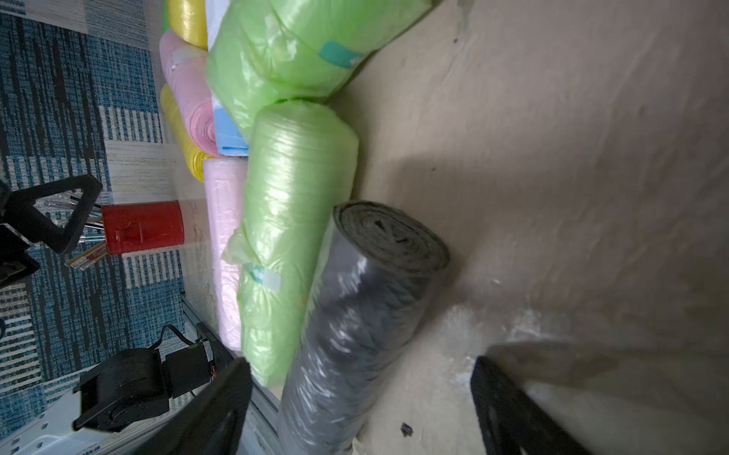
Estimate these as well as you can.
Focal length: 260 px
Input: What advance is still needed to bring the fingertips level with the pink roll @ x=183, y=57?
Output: approximately 17.9 centimetres
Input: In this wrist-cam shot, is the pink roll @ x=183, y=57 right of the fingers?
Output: no
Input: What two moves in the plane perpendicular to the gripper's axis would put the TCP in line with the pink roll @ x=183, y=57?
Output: left by 14.6 centimetres, up by 10.9 centimetres
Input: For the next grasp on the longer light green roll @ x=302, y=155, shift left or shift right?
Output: left
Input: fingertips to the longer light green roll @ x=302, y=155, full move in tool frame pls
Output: left by 2.5 centimetres, up by 6.5 centimetres, forward by 4.5 centimetres
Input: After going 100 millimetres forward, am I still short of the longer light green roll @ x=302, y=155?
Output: no
